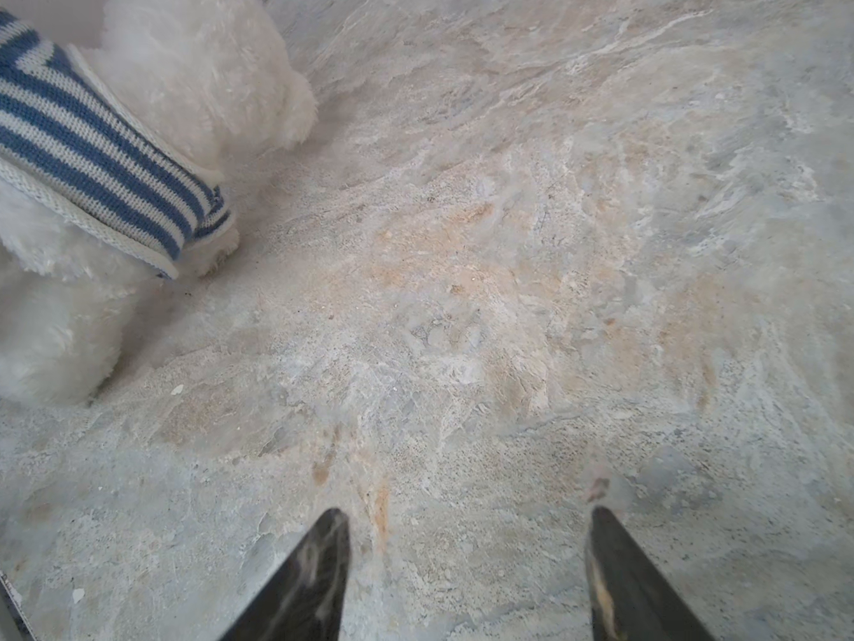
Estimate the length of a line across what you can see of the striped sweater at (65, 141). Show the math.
Real span: about 7.1 cm
Endpoints: (34, 198), (100, 80)
Span in pixels = sqrt((100 - 34)^2 + (198 - 80)^2) = 135 px
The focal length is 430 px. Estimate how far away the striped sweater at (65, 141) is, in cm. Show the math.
Distance from the camera = focal length * real span / span in pixels = 430 * 7.1 / 135 = 22.6 cm
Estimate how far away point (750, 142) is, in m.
0.264
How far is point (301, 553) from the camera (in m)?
0.079
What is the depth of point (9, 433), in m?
0.326
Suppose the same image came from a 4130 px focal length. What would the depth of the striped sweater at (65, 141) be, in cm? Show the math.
Distance from the camera = focal length * real span / span in pixels = 4130 * 7.1 / 135 = 217.2 cm
